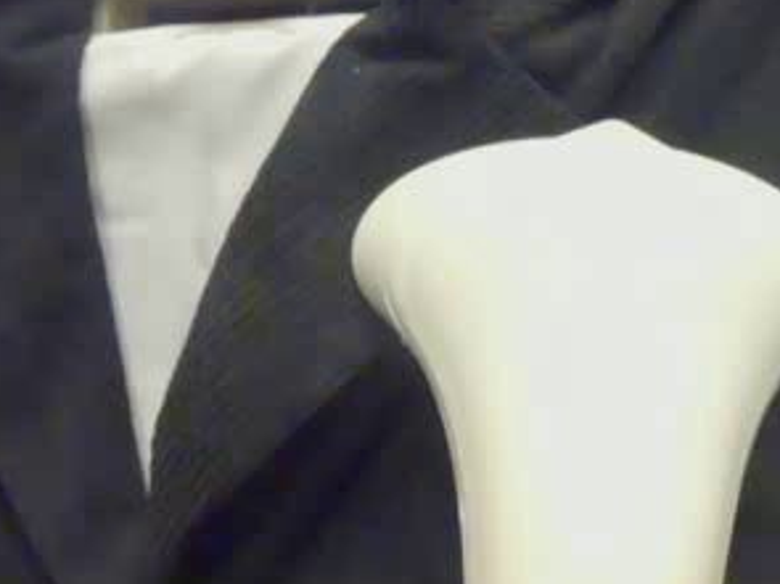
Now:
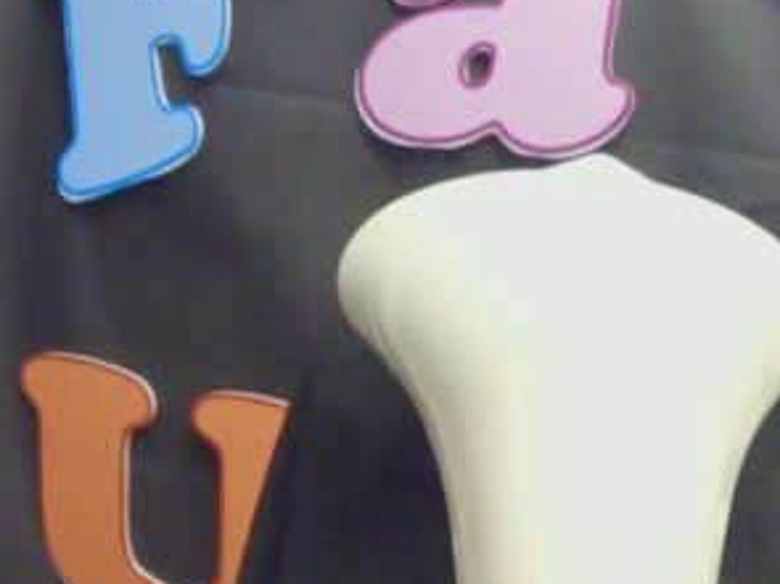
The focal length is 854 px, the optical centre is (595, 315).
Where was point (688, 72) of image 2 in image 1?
out of view
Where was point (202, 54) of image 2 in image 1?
out of view
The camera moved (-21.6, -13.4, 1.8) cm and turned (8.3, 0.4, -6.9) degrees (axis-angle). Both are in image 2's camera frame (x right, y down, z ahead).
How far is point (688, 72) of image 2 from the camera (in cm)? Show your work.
In image 1: out of view, so can't triangulate
Depth ≈ 68.2 cm
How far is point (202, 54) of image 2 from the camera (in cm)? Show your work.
In image 1: out of view, so can't triangulate
Depth ≈ 67.8 cm
